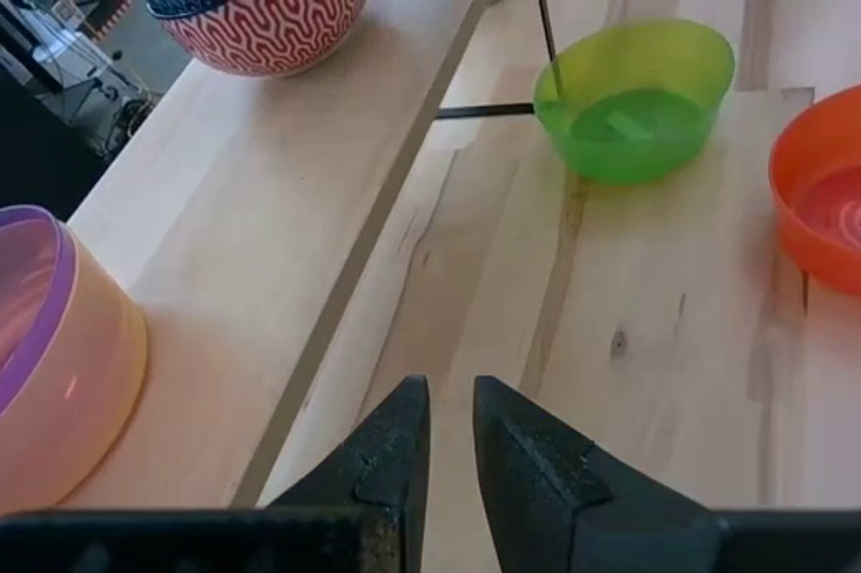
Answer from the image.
How far past the fingertips, in the pointing direction, is the patterned bowl seen at 258,39, in millimetres? A rough figure will do. Number only. 172
In the tool frame, where vertically is the orange bowl seen at 850,156 compared with the gripper's line of pointing, in millimetres? A rough figure will do. Number only. Count down as positive. -32
What is the depth value of the orange bowl seen at 850,156, in millimetres? A rough figure will do. Number only. 291
Should the gripper go up or down in the onboard camera view so it's aimed squarely at the patterned bowl seen at 258,39? up
